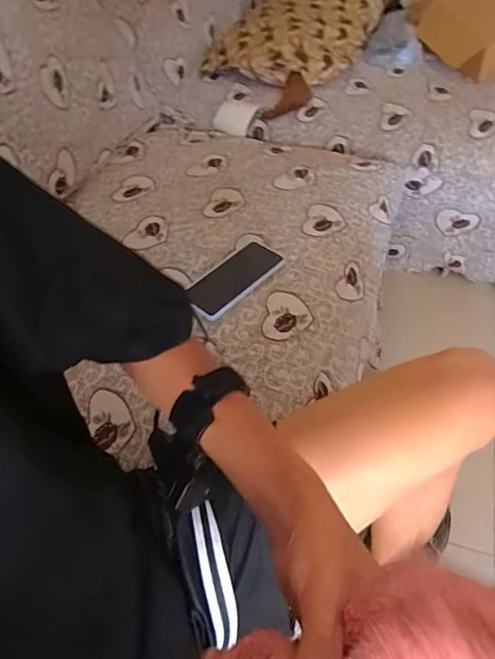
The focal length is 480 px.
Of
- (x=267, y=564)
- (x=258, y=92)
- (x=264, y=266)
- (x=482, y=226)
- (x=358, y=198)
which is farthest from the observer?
(x=258, y=92)

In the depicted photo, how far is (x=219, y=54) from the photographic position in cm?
127.6

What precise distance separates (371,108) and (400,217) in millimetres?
261

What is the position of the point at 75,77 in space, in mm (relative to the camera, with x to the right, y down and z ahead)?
(-332, -486, 917)

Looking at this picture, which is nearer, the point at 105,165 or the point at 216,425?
the point at 216,425

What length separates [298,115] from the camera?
1.124m

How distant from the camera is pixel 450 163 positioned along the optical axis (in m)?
1.018

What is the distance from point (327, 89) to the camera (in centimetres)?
116.5

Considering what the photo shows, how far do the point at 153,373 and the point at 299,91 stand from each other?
3.336 feet

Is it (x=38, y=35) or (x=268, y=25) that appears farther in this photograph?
(x=268, y=25)

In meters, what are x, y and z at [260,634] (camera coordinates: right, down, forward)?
(0.007, 0.157, 0.245)

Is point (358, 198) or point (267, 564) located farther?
point (358, 198)

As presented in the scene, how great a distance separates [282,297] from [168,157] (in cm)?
48.9

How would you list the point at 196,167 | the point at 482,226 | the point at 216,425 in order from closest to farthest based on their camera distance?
the point at 216,425 → the point at 196,167 → the point at 482,226

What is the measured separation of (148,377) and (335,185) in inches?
24.40

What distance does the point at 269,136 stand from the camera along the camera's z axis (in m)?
1.112

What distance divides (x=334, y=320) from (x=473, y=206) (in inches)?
22.67

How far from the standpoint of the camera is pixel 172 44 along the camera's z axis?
3.841ft

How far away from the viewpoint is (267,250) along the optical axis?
0.781 m

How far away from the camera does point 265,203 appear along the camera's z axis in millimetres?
876

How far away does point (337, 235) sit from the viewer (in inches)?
31.73

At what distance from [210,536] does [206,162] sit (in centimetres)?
77.5

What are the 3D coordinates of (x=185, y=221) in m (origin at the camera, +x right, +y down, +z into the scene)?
(-0.113, -0.196, 0.862)
